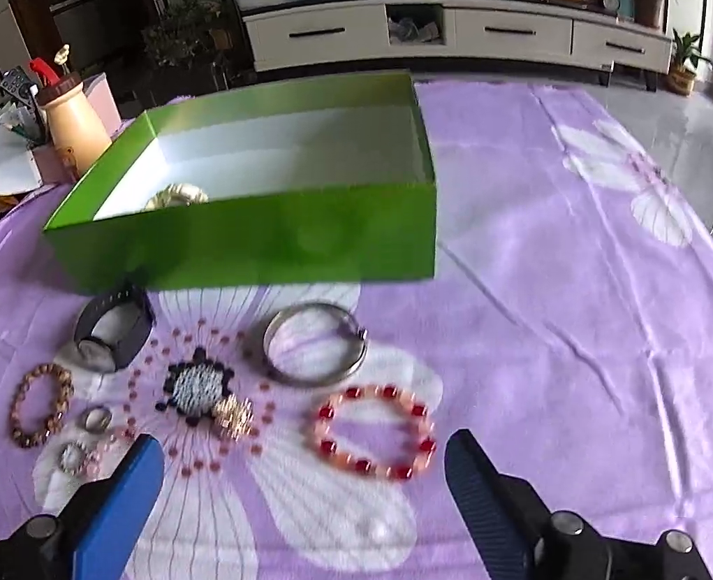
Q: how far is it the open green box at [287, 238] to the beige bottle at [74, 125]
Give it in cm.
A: 37.2 cm
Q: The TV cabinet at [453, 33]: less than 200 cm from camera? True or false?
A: true
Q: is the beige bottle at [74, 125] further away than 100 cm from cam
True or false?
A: false
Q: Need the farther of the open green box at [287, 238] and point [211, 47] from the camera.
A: point [211, 47]
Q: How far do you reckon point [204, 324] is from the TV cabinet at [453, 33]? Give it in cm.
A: 182.3 cm
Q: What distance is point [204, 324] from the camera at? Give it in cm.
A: 27.1 cm
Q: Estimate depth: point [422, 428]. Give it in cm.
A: 20.8 cm
